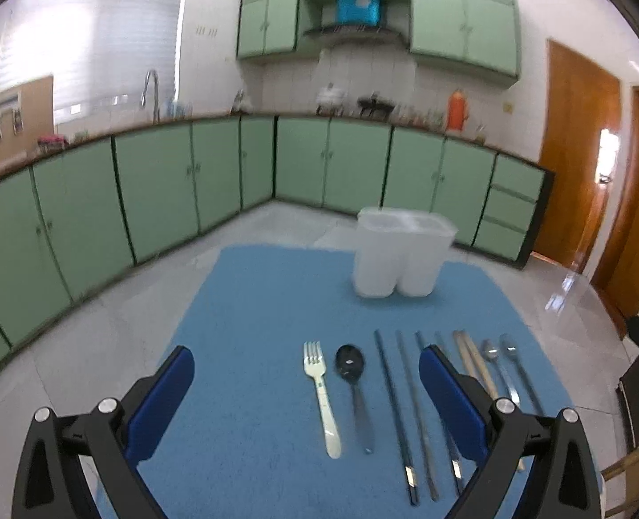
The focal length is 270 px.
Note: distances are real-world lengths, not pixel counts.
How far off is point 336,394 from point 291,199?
2106 mm

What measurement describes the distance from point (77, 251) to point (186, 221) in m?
0.694

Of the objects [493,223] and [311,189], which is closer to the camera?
[493,223]

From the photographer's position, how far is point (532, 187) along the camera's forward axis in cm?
136.1

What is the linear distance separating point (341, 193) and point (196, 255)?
3.772ft

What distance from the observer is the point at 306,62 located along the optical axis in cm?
211.8

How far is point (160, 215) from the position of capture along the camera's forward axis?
4.229 feet

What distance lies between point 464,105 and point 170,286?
6.758 ft

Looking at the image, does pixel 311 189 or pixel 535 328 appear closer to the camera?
pixel 535 328

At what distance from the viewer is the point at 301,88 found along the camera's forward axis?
2268mm

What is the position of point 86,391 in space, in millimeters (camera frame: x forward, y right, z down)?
(606, -809, 446)

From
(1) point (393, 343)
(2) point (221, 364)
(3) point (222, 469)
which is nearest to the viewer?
(3) point (222, 469)

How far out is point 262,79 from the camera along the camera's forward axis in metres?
2.345

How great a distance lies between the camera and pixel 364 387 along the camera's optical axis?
0.282m

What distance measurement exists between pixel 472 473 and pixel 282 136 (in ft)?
7.353

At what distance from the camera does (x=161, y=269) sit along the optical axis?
1299mm

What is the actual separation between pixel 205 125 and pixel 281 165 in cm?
85.3

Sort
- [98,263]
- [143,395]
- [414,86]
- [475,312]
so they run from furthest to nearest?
[414,86] > [98,263] > [475,312] > [143,395]

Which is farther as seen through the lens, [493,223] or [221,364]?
[493,223]

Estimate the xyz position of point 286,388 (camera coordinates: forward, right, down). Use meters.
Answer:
(0.273, -0.035, 0.141)

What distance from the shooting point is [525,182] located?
1.376m

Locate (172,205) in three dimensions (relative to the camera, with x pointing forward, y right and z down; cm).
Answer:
(134.2, -80.9, -30.9)

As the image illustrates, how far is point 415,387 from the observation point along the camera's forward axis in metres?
0.282
